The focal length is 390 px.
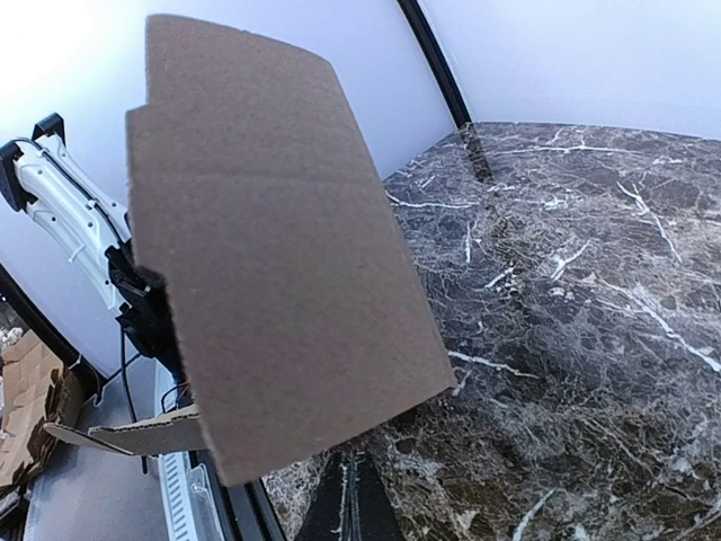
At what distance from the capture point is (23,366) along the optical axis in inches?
30.56

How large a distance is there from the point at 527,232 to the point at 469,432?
0.257 meters

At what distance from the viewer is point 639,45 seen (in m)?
0.394

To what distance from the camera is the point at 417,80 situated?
80.7 centimetres

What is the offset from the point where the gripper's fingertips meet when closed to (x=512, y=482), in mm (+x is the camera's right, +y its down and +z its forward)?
(112, 94, 130)

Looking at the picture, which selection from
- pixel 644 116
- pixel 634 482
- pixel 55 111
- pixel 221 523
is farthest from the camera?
pixel 55 111

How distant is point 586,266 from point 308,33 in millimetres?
658

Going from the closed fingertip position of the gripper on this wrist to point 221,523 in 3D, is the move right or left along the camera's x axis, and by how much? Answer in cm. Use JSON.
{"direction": "left", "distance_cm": 12.3}

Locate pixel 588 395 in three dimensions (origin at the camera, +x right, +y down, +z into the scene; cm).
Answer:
(17.9, 9.2, 24.1)

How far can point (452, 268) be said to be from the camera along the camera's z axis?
44.4cm

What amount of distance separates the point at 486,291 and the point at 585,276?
0.347 ft

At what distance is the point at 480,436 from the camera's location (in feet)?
0.871

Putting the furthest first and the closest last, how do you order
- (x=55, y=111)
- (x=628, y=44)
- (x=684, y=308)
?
(x=55, y=111), (x=628, y=44), (x=684, y=308)

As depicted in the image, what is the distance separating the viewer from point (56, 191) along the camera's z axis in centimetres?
31.7

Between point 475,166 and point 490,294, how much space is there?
1.082 feet

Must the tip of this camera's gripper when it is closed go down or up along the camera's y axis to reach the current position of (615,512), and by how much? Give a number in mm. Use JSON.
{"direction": "down", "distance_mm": 98}

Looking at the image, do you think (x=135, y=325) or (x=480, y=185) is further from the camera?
(x=480, y=185)

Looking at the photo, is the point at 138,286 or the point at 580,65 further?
the point at 580,65

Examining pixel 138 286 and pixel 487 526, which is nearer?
pixel 487 526

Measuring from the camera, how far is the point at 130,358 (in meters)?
0.694

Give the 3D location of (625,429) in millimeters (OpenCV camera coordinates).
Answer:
(191, 110, 205)

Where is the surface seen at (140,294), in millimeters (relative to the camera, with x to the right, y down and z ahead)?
(-195, 22, 323)

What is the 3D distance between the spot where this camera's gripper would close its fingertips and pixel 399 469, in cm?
21.4

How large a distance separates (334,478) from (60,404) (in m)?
0.746

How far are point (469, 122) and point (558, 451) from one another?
0.766m

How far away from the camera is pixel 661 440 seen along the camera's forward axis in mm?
182

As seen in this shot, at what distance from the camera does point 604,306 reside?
0.958 ft
